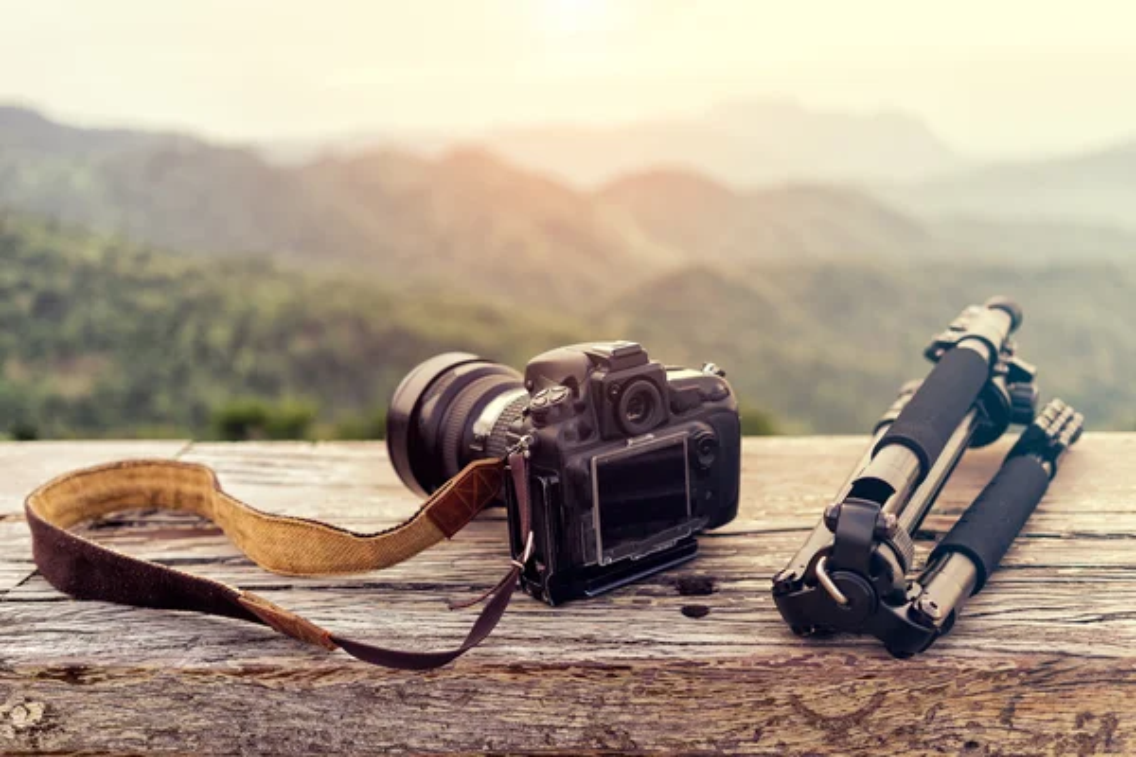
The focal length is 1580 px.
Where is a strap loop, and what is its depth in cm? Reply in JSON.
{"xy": [256, 544], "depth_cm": 82.7}
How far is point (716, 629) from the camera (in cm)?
74.1
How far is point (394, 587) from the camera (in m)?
0.798
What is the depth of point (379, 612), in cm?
77.2
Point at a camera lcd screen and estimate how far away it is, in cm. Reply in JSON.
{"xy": [640, 492], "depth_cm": 77.0}
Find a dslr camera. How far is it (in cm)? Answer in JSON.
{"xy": [584, 455], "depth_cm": 74.6}
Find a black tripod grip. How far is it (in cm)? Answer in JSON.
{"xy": [996, 517], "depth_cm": 79.7}
